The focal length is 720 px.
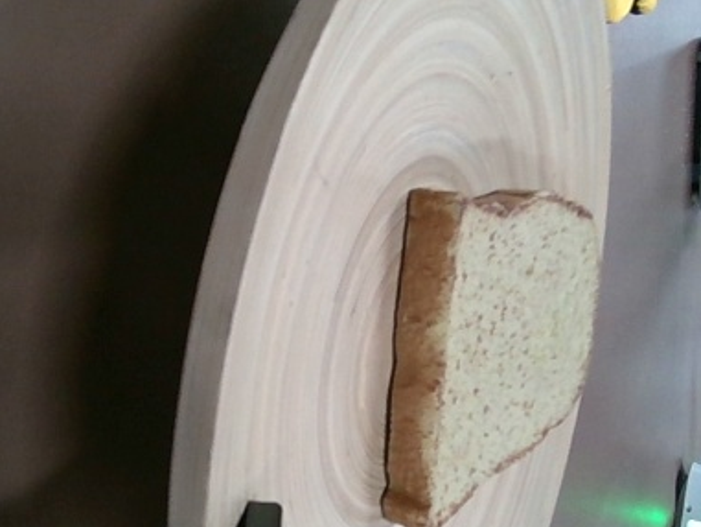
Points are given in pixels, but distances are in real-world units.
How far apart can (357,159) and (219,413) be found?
10.1 centimetres

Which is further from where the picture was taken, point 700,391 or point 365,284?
point 700,391

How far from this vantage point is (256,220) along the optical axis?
0.12 m

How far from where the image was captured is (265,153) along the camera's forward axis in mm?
125

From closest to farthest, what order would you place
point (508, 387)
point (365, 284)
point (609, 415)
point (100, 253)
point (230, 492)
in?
point (230, 492), point (100, 253), point (365, 284), point (508, 387), point (609, 415)

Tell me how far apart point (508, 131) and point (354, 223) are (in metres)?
0.11

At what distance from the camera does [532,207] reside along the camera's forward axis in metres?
0.27

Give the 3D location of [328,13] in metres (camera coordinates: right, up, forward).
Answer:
(-0.005, 0.047, 0.139)

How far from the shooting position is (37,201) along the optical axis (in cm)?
14.6

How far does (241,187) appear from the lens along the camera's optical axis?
12.4 centimetres

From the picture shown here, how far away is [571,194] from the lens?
344mm

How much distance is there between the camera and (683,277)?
1030mm

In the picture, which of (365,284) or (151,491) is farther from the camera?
(365,284)

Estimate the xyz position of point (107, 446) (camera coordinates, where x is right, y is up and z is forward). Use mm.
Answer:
(-58, -44, 164)

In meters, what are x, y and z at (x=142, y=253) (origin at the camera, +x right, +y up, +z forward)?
(-0.052, 0.003, 0.172)

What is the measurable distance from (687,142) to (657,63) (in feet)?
0.80

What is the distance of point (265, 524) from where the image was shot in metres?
0.14

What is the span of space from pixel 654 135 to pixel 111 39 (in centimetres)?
72.8

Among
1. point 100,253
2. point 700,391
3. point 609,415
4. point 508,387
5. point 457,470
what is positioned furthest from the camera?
point 700,391

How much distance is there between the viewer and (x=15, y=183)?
141 mm

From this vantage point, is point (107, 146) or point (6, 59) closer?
point (6, 59)

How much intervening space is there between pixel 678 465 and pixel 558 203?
0.98 m

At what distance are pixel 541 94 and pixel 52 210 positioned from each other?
0.21 meters
